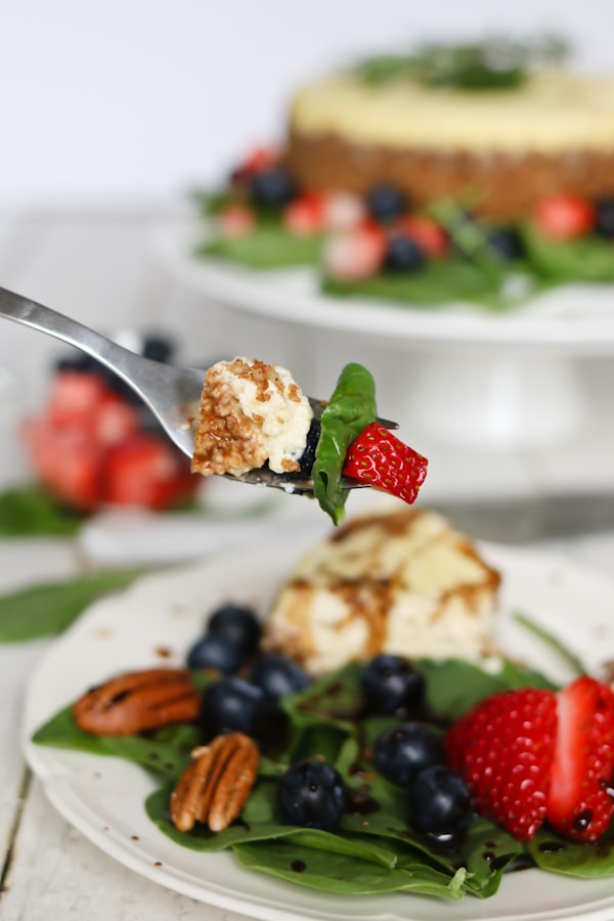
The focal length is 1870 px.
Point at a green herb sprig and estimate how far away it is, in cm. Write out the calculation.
Location: (466, 62)
Opposite edges: (355, 73), (568, 52)
Size in pixels = √((568 - 355)² + (73 - 52)²) = 214 px
True size ≈ 8.6 cm
Distance from the camera = focal length × true size / size in pixels = 1870 × 8.6 / 214 = 75.1 cm
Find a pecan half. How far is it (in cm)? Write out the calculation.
Location: (138, 702)
Opposite edges: (74, 715), (198, 691)
Size in pixels = √((198 - 74)² + (715 - 691)²) = 126 px
True size ≈ 3.1 cm
Distance from the camera = focal length × true size / size in pixels = 1870 × 3.1 / 126 = 46.0 cm
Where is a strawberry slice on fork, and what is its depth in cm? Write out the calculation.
Location: (386, 463)
Opposite edges: (352, 442), (421, 485)
Size in pixels = √((421 - 352)² + (485 - 442)²) = 81 px
True size ≈ 1.8 cm
Distance from the camera = focal length × true size / size in pixels = 1870 × 1.8 / 81 = 41.6 cm
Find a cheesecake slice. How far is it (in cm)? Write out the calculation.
Location: (387, 595)
Opposite edges: (270, 615), (499, 576)
Size in pixels = √((499 - 270)² + (615 - 576)²) = 232 px
True size ≈ 6.2 cm
Distance from the camera = focal length × true size / size in pixels = 1870 × 6.2 / 232 = 50.0 cm
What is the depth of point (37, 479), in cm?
64.6
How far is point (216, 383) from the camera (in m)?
0.418
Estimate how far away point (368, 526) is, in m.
0.526
